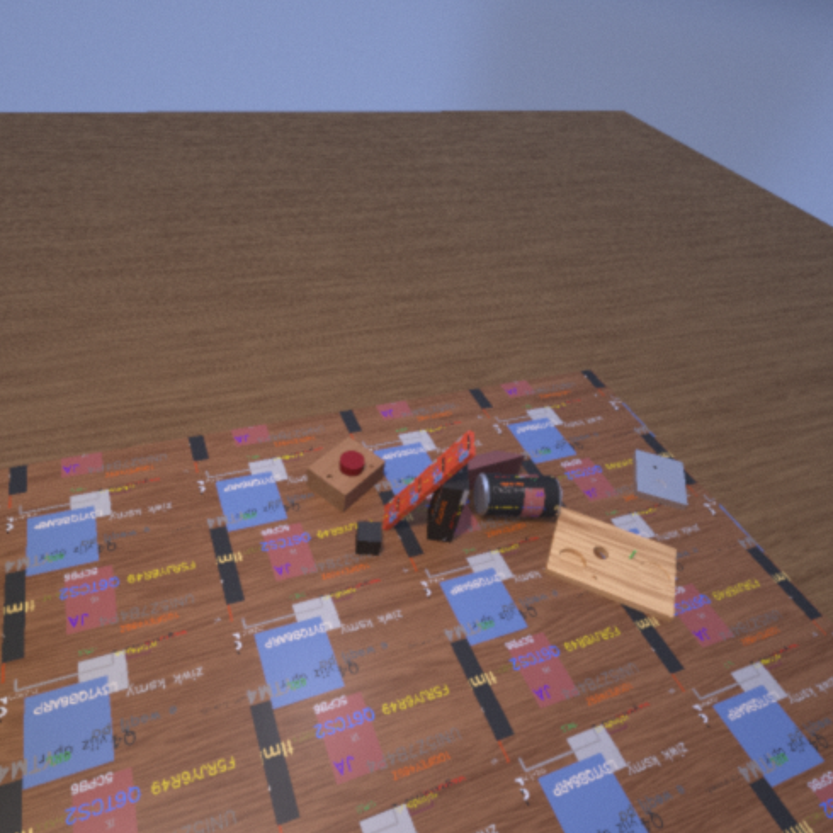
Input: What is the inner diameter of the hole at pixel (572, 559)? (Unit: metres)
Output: 0.041 m.
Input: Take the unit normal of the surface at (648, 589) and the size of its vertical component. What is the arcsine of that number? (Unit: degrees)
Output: 84 deg.
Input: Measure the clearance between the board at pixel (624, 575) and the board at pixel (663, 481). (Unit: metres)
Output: 0.095 m.
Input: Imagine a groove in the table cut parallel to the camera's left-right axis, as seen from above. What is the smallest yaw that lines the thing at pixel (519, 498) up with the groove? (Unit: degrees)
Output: 7 deg.
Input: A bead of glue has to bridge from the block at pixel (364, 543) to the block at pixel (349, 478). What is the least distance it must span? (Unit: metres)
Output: 0.044 m.
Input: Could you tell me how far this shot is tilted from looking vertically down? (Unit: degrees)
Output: 48 deg.
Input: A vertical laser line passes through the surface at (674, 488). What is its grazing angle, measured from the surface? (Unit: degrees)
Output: 89 deg.
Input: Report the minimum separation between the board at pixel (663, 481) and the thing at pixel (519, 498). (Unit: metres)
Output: 0.161 m.
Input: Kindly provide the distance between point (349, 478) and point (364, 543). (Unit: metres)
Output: 0.111 m.
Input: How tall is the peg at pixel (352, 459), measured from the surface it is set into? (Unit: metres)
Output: 0.018 m.
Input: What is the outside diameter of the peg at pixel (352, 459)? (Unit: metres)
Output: 0.039 m.
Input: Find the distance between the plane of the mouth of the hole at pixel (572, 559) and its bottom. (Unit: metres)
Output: 0.010 m.
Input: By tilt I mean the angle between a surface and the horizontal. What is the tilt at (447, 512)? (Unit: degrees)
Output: 90 deg.
